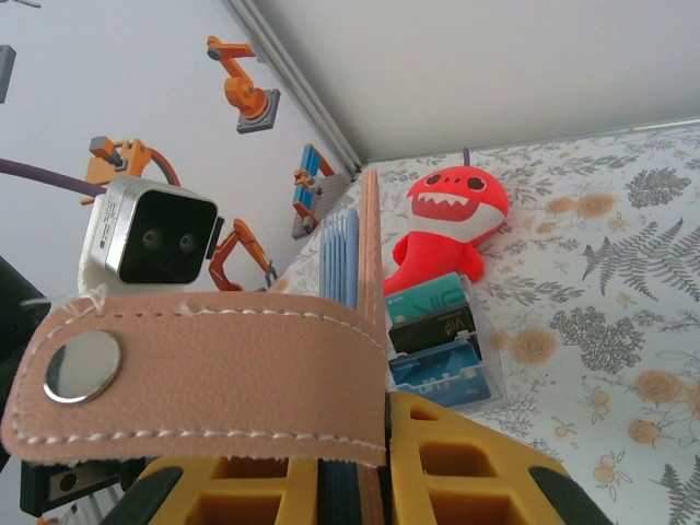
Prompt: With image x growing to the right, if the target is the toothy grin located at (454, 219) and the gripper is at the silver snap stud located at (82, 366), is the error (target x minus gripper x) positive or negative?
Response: Positive

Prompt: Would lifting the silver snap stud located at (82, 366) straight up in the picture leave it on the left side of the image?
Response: Yes

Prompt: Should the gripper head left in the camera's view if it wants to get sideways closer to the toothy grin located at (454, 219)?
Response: No

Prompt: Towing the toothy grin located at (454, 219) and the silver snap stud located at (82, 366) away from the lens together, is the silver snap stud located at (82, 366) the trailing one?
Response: Yes

